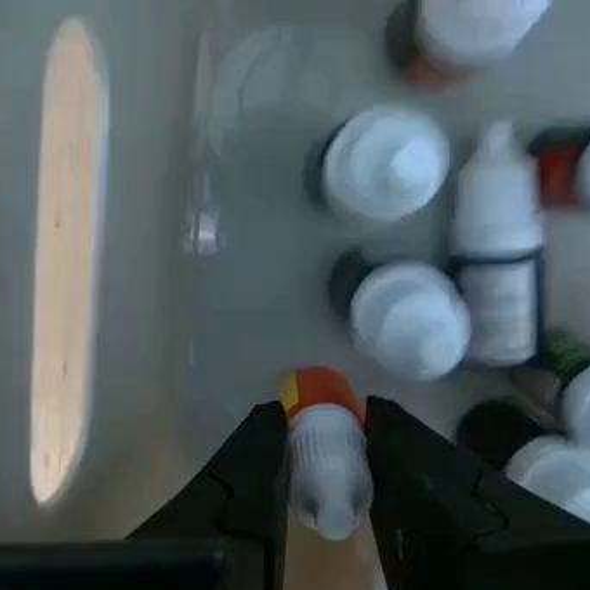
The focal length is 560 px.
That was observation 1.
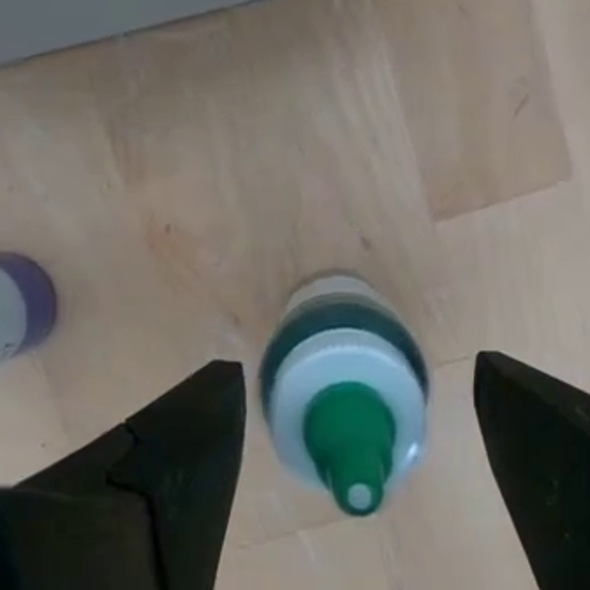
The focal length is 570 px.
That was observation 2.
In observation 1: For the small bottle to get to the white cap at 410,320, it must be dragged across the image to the left.
